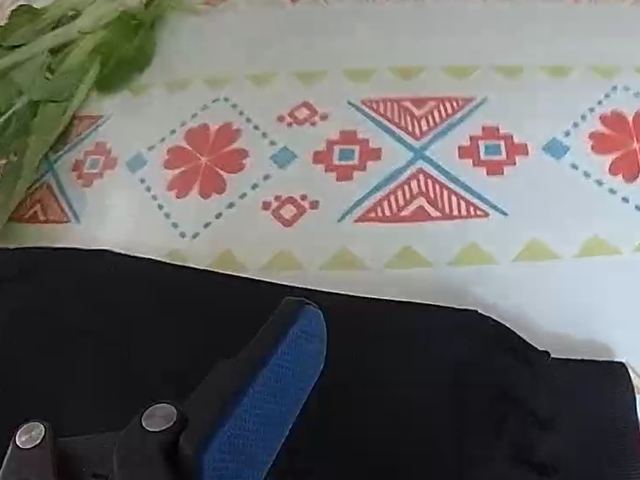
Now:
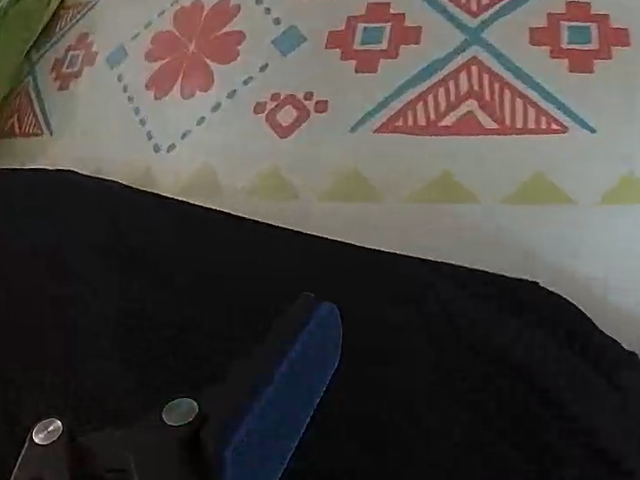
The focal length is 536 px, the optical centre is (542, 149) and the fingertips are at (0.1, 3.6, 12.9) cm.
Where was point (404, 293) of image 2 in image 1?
[387, 322]
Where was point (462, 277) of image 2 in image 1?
[422, 309]
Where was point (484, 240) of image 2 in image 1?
[438, 289]
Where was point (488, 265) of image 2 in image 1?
[441, 302]
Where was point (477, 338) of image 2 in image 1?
[439, 347]
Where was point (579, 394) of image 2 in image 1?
[512, 378]
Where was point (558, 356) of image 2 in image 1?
[493, 355]
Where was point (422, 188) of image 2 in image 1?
[393, 258]
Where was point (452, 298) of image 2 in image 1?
[415, 322]
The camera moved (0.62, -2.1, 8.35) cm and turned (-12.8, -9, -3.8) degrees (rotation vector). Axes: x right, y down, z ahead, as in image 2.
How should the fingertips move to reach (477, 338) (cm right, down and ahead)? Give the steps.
Match in image 1: (439, 347)
Lens distortion: significant, but it mostly cancels in the depth
Without the rotation = (439, 347) rotated by (12.8, 9, 3.8) degrees = (520, 213)
Shift in y = 213 - 338 = -125 px
Pixels from centre = 213 - 149 = 64 px
Depth = (focal length * move down - pixels from centre * move ahead) / shift = (536 * (-2.1) - 64 * 8.35) / (-125) = (-1125.6 - 534.4) / (-125) = -1660 / (-125) = 13.3 cm
Right of the camera ~ -1.7 cm
Down from the camera ~ 4.9 cm
Offset = (right, down, depth) - fingertips = (-1.7, 4.9, 13.3) - (0.1, 3.6, 12.9) = (-1.8, 1.3, 0.4) cm
Between the fingers? maybe
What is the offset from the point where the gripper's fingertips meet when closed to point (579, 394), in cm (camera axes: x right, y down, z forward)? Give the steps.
Match in image 1: (512, 378)
Lens distortion: significant, but it mostly cancels in the depth
Without the rotation = (512, 378) rotated by (12.8, 9, 3.8) degrees = (586, 247)
Shift in y = 247 - 394 = -147 px
Pixels from centre = 247 - 149 = 98 px
Depth = (focal length * move down - pixels from centre * move ahead) / shift = (536 * (-2.1) - 98 * 8.35) / (-147) = (-1125.6 - 818.3) / (-147) = -1943.9 / (-147) = 13.2 cm
Right of the camera ~ 1.0 cm
Down from the camera ~ 6.6 cm
Offset = (right, down, depth) - fingertips = (1.0, 6.6, 13.2) - (0.1, 3.6, 12.9) = (0.9, 3.0, 0.3) cm
Between the fingers? no
